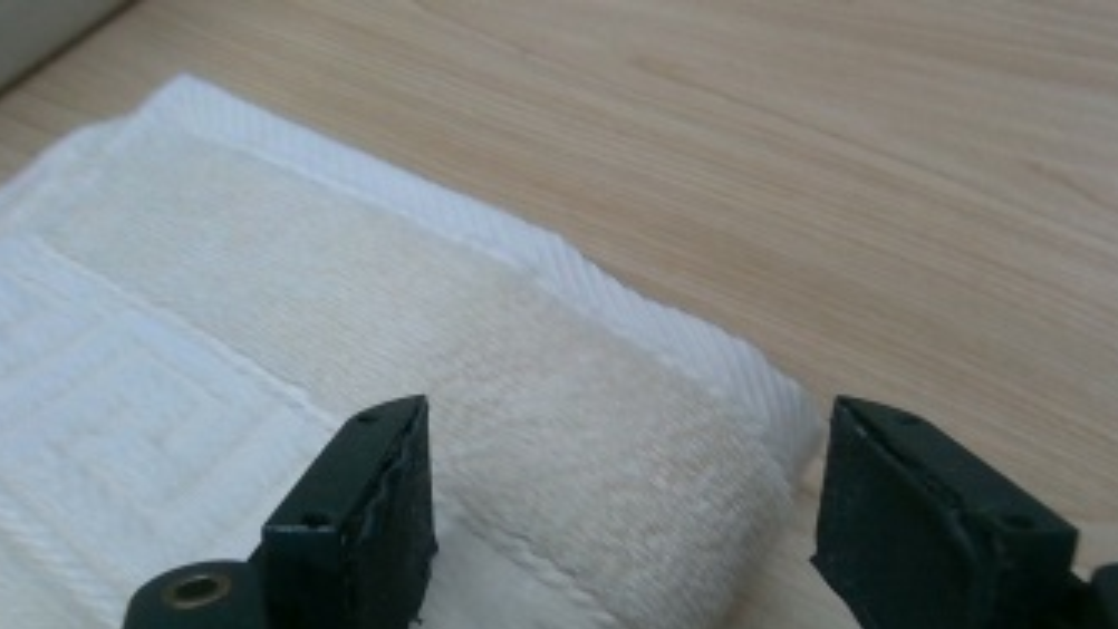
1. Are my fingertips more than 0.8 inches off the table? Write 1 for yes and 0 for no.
1.
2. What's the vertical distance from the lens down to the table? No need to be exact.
It's 5 inches up.
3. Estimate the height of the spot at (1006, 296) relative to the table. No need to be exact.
It's 0 inches up.
